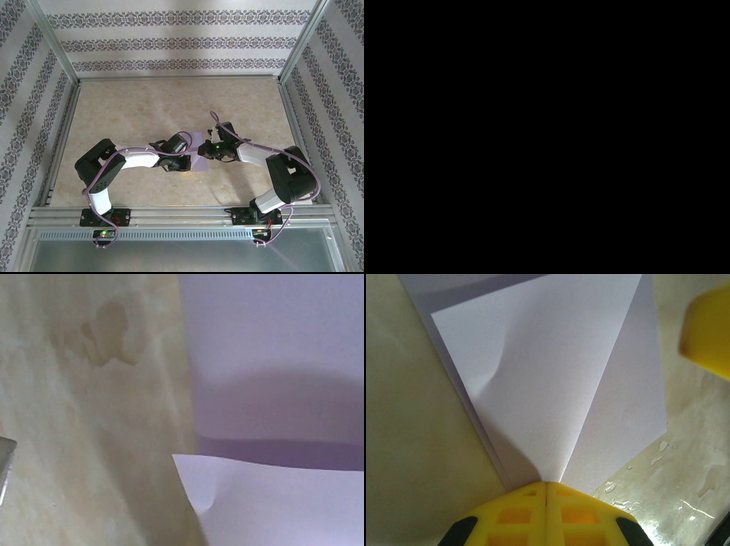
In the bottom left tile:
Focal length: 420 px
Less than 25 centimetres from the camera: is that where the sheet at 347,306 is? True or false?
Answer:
true
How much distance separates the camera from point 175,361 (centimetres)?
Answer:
15.6
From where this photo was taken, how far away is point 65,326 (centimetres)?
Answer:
22.1
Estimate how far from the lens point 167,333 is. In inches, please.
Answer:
6.2
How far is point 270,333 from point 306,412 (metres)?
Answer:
0.025
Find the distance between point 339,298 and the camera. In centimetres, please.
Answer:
10.2
